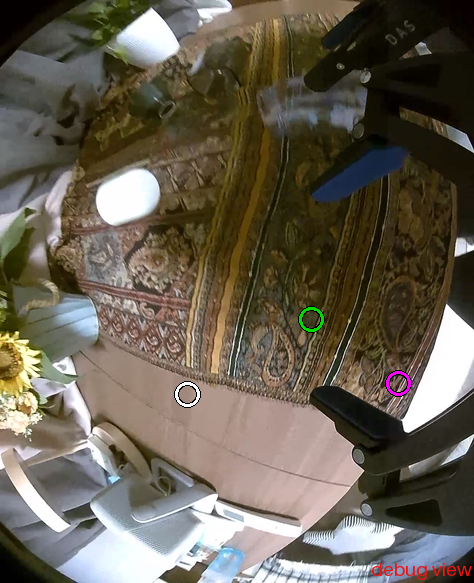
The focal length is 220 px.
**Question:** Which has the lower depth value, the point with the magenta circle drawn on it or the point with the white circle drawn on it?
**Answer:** the point with the magenta circle drawn on it

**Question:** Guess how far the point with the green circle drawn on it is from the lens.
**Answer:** 202 millimeters

